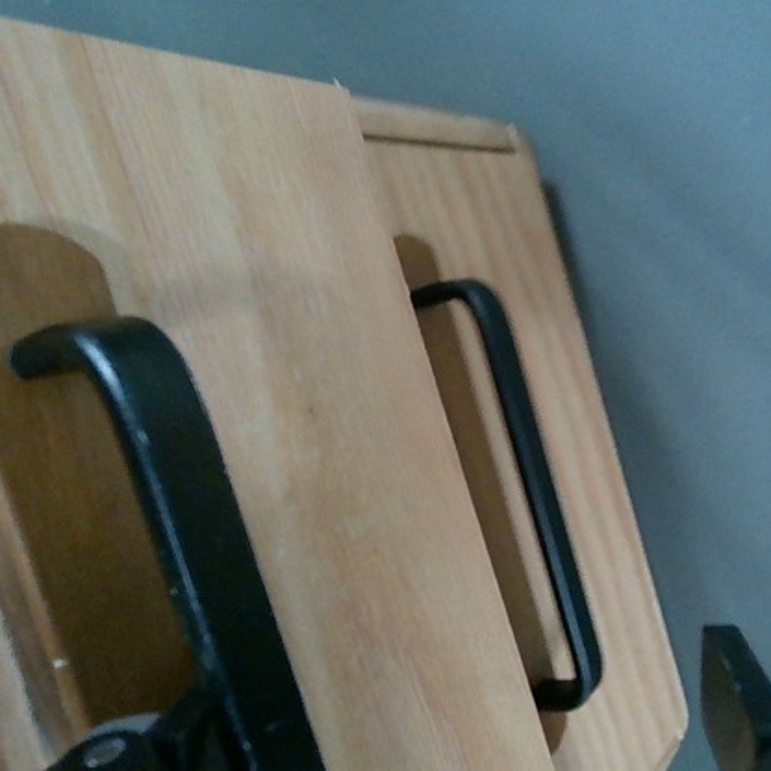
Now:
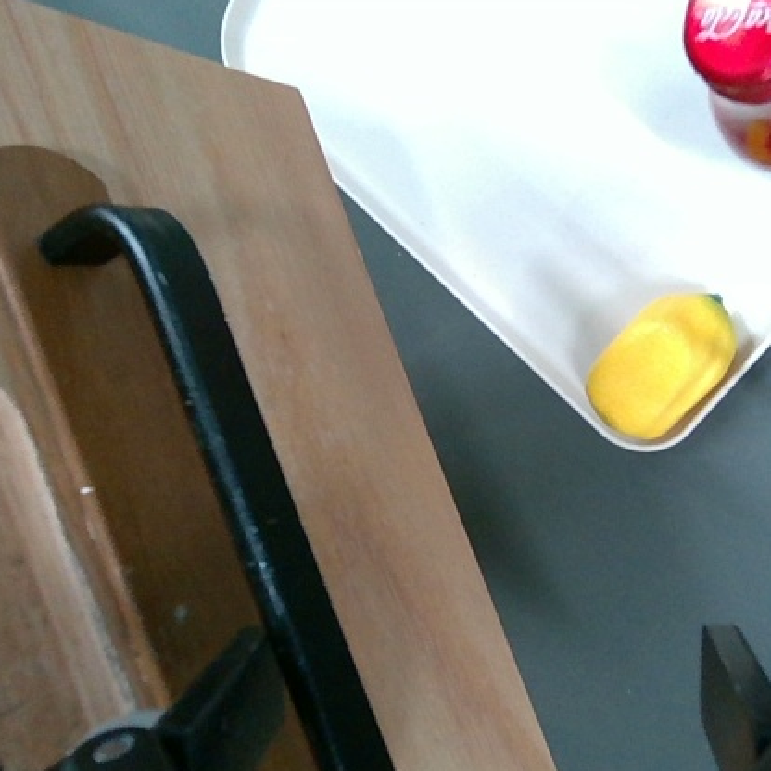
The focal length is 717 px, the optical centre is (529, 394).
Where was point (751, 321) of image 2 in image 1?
out of view
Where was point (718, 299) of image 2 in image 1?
out of view
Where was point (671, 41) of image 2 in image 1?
out of view
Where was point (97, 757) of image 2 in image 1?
on the gripper
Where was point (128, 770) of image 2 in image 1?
on the gripper
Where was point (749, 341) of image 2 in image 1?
out of view
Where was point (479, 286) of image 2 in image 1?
out of view
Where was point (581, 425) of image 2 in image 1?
out of view
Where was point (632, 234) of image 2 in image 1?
out of view
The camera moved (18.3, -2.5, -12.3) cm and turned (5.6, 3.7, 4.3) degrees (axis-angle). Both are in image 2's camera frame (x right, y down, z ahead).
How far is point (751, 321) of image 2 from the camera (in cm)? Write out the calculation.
In image 1: out of view, so can't triangulate
Depth by eye: about 34.2 cm
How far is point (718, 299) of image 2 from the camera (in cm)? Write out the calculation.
In image 1: out of view, so can't triangulate
Depth by eye: about 33.0 cm
